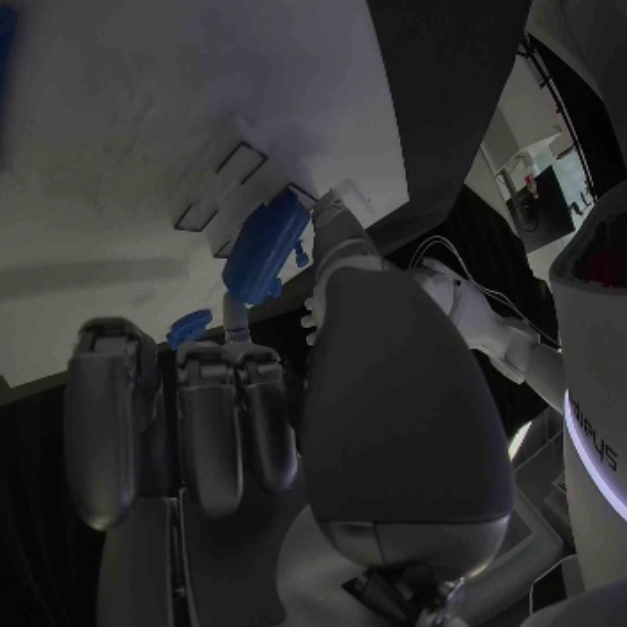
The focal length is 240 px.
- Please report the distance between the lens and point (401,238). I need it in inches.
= 22.5
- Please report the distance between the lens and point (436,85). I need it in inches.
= 4.7
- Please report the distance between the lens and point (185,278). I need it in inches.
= 6.6
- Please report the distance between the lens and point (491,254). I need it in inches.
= 44.4
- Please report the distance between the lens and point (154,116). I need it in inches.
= 2.5
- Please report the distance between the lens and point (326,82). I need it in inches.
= 3.6
